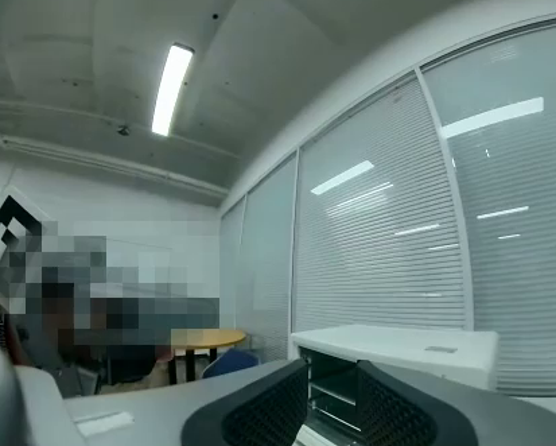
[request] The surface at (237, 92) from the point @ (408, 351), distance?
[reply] 10.2 feet
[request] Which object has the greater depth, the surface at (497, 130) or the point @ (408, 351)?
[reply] The surface at (497, 130)
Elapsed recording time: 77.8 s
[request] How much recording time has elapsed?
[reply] 77.8 s
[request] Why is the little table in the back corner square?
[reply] It isn't square; the table in the back corner has a rounded top.
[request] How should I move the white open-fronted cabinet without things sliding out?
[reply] Keep it level and hold it from both sides, so nothing inside slides out of the open front.
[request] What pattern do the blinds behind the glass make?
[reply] Thin horizontal lines
